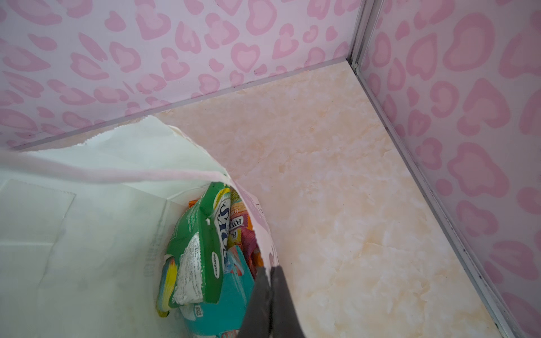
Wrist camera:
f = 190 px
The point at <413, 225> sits 13.1 inches from the camera.
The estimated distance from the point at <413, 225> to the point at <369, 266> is 4.2 inches.
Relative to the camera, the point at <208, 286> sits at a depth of 7.5 inches.
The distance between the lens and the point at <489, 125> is 11.0 inches.
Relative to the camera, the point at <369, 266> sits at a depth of 12.4 inches.
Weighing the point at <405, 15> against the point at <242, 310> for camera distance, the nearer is the point at <242, 310>.
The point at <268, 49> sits 18.7 inches from the camera.
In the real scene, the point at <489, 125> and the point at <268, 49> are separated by 17.4 inches, point to point.
